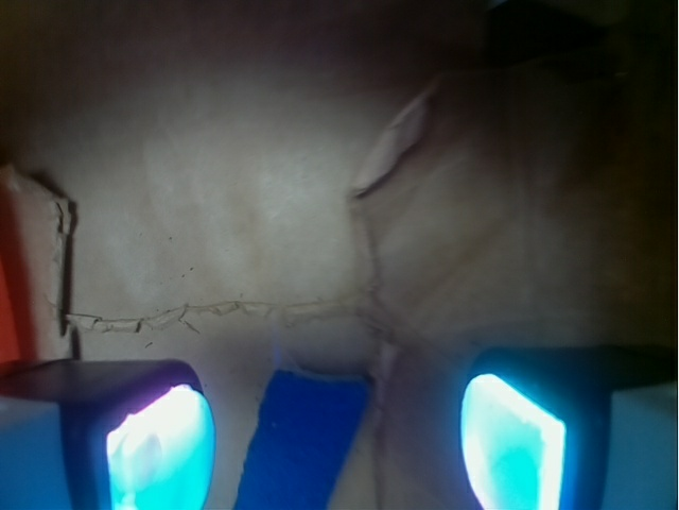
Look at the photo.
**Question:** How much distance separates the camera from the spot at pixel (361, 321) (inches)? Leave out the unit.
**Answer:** 4.4

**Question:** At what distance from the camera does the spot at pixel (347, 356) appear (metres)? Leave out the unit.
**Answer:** 0.114

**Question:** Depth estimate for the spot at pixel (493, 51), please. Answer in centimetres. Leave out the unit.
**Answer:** 9.3

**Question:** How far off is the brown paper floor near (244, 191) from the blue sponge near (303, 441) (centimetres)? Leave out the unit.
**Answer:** 7.9

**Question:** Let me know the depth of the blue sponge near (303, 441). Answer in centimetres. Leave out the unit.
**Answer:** 10.3

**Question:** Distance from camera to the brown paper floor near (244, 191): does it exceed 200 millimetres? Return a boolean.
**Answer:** false

